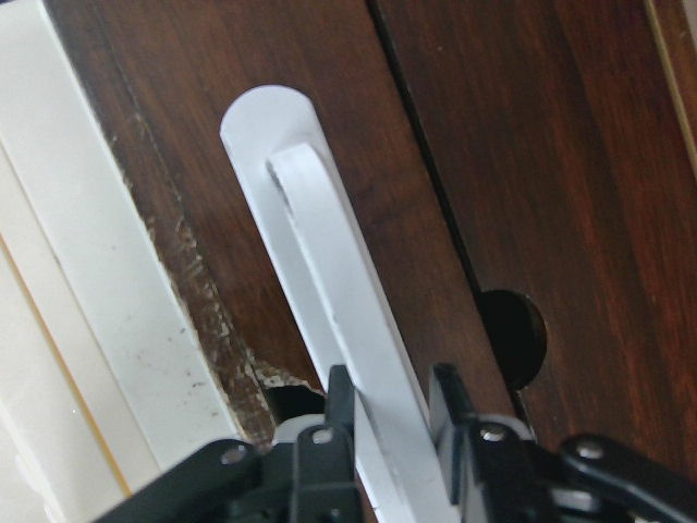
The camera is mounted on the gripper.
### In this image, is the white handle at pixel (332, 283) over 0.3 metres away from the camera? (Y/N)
N

